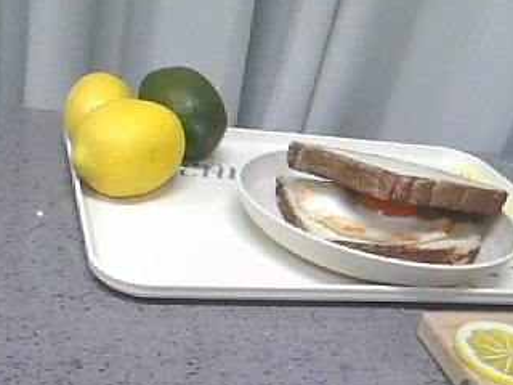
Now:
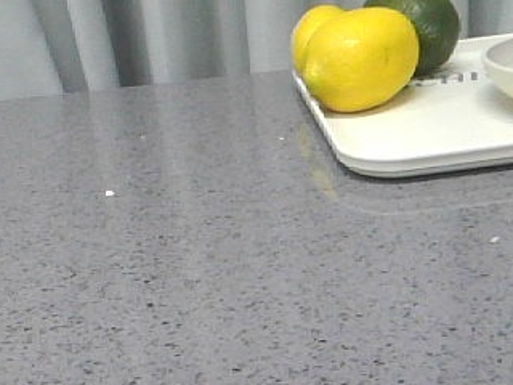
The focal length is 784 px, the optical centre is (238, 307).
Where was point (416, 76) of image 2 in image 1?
[180, 164]
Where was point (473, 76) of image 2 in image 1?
[231, 173]
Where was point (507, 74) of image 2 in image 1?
[254, 208]
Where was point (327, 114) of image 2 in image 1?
[90, 197]
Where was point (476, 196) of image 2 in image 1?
[205, 335]
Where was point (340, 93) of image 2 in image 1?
[105, 182]
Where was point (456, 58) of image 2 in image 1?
[221, 147]
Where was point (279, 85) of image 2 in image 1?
[50, 134]
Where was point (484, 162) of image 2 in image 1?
[218, 296]
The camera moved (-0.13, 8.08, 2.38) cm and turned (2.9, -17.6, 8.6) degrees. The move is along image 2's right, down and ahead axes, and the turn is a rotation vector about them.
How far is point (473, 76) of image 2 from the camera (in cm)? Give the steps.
In image 1: (231, 173)
Lens distortion: small
Corrected for the turn = (231, 173) rotated by (-2.9, 17.6, -8.6) degrees = (459, 193)
Disparity in y = 193 - 76 = 117 px
Pixels from centre = 193 - 307 = -114 px
Depth = (focal length * move down - pixels from centre * move ahead) / disparity = (784 * 8.08 - (-114) * 2.38) / 117 = (6334.72 - (-271.32)) / 117 = 6606.04 / 117 = 56.5 cm
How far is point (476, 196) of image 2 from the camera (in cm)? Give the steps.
In image 1: (205, 335)
Lens distortion: small
Corrected for the turn = (205, 335) rotated by (-2.9, 17.6, -8.6) degrees = (458, 363)
Disparity in y = 363 - 196 = 167 px
Pixels from centre = 363 - 307 = 56 px
Depth = (focal length * move down - pixels from centre * move ahead) / disparity = (784 * 8.08 - 56 * 2.38) / 167 = (6334.72 - 133.28) / 167 = 6201.44 / 167 = 37.1 cm
